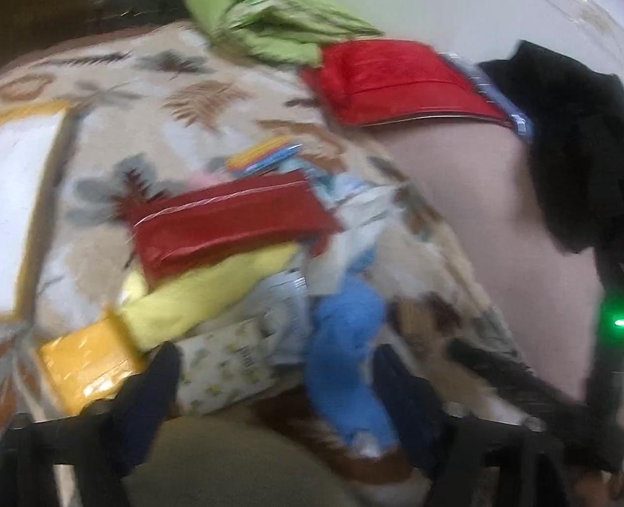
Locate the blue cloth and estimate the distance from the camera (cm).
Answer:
(346, 345), 23.0 cm

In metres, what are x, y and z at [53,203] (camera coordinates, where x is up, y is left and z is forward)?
(0.055, 0.249, 0.214)

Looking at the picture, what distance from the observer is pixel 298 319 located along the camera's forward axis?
22.4 centimetres

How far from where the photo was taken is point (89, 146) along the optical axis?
0.268 metres

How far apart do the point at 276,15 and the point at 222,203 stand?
1.489ft

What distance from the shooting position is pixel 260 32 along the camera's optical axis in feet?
1.377

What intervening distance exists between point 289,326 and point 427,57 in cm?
41.2

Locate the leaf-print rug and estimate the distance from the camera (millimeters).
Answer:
(162, 74), 378 millimeters

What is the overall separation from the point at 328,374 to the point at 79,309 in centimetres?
19.9

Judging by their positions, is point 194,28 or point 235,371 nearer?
point 235,371

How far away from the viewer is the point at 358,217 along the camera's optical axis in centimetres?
29.9

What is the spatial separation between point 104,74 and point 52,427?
0.538 meters

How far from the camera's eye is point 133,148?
0.941 ft

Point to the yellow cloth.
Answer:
(201, 296)

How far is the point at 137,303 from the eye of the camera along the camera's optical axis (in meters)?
0.183

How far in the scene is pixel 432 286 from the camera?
313 millimetres

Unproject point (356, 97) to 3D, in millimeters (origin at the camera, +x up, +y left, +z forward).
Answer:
(226, -70, 396)

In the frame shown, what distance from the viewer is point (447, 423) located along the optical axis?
66mm

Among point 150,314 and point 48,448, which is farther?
point 150,314

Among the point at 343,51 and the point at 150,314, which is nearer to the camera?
the point at 150,314
